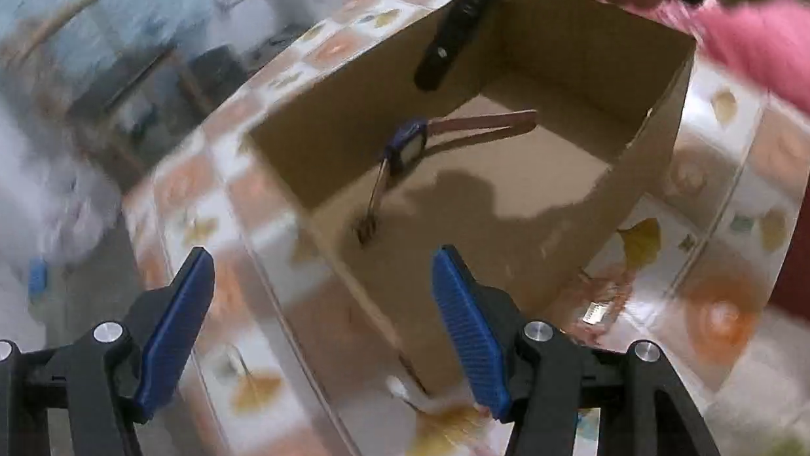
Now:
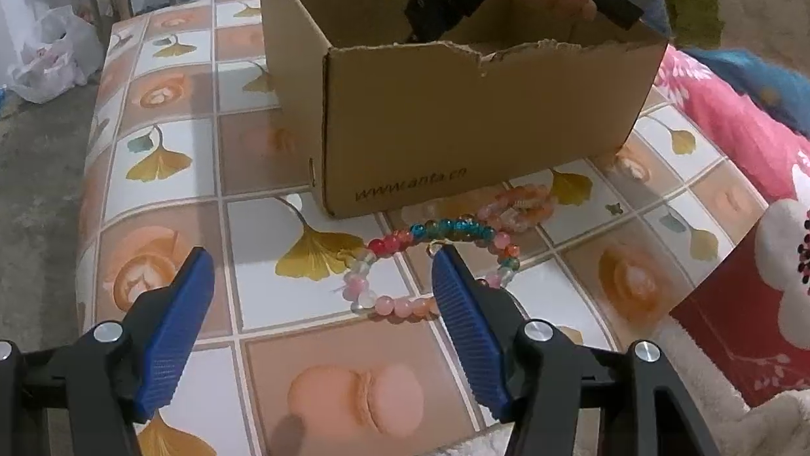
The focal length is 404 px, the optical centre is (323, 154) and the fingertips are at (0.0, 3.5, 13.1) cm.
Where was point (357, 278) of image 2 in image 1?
[481, 446]
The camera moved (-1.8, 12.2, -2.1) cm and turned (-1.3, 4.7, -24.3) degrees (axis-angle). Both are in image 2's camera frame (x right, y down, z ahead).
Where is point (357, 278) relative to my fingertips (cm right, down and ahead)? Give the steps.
In image 1: (481, 446)
Lens distortion: too large to triangulate
Depth by eye ≈ 21.2 cm
Right of the camera ≈ 1.8 cm
Down from the camera ≈ 6.7 cm
From the fingertips = (right, down, depth) - fingertips = (1.8, 6.7, 21.2) - (0.0, 3.5, 13.1) = (1.8, 3.2, 8.1) cm
Between the fingers? no
